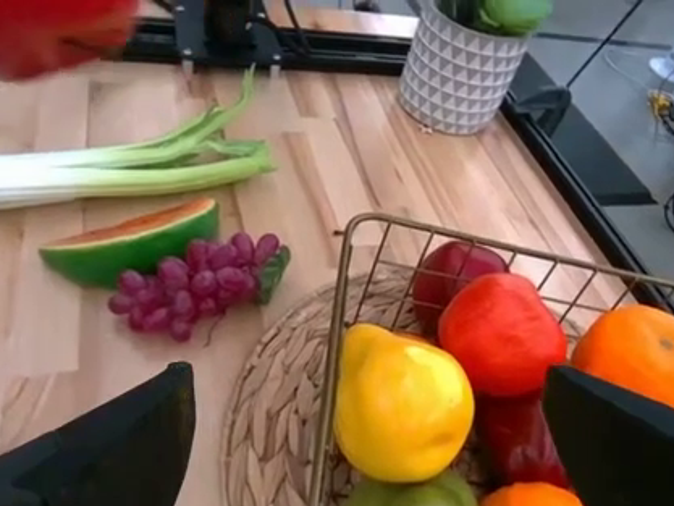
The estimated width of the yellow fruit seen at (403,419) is sixty-nine millimetres.
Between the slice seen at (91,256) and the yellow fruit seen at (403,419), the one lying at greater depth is the slice.
